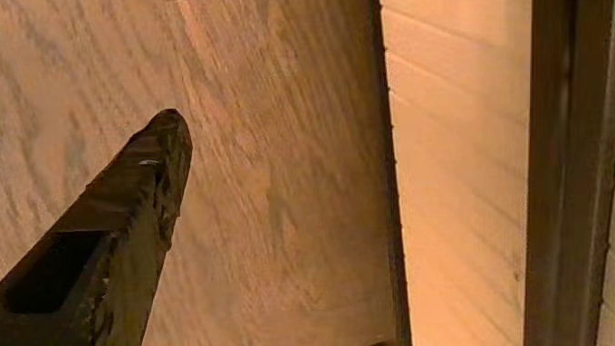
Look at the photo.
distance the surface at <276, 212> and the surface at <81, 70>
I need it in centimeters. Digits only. 16.1
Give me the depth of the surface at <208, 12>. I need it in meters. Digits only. 0.362
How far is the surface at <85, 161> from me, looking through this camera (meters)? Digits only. 0.373
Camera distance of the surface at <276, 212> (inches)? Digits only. 17.0
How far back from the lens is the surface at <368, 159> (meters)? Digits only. 0.437
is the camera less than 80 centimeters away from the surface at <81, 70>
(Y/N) Y
